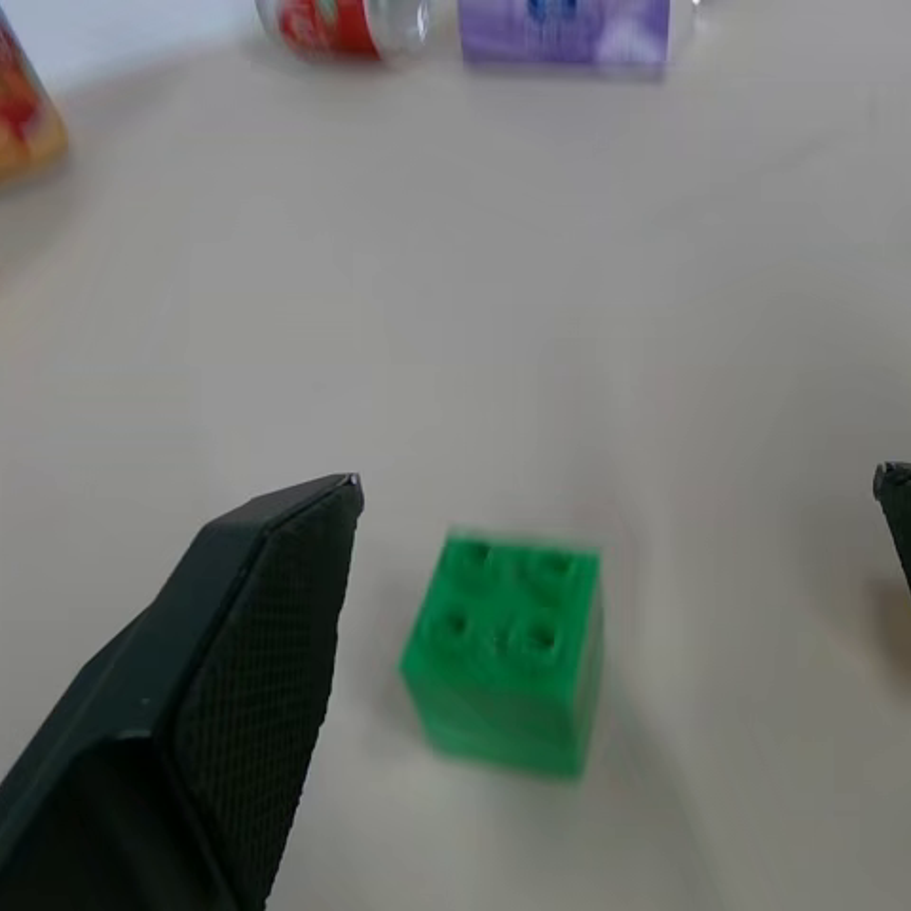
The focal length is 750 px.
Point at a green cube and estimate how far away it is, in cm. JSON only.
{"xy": [507, 653], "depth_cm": 13.2}
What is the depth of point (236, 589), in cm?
6.8
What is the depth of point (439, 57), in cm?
42.4
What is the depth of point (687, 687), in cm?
15.9
